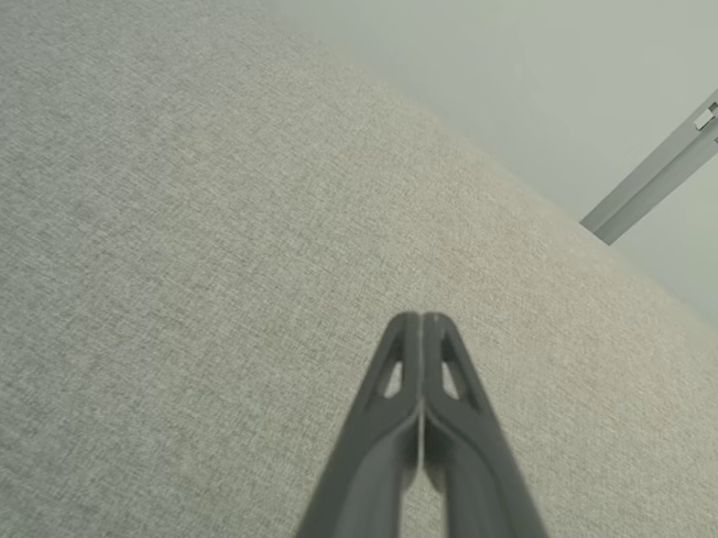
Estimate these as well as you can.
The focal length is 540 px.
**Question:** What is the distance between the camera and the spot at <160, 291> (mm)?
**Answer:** About 201 millimeters.

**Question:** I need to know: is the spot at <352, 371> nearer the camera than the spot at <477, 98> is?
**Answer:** Yep.

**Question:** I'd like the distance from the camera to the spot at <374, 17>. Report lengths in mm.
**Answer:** About 734 millimeters.

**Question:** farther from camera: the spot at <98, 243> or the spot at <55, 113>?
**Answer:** The spot at <55, 113>.

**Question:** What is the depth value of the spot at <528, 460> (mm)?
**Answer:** About 232 millimeters.

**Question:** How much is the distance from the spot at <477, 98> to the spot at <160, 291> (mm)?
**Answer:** About 651 millimeters.

